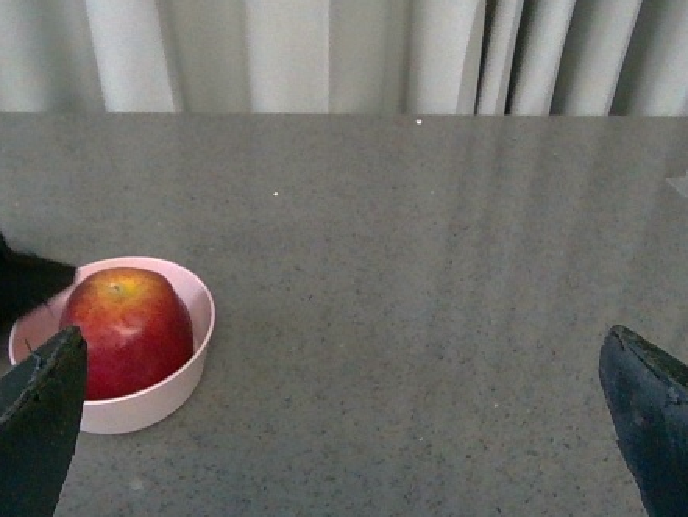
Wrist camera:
I want to know how far the bowl at pixel (144, 408) is from the camera. Measure in cm. -> Around 34.6 cm
Under 49 cm from my fingertips to the apple at pixel (124, 328)? Yes or no? -> Yes
Would the gripper have to move left or right to meet the bowl at pixel (144, 408)? -> Left
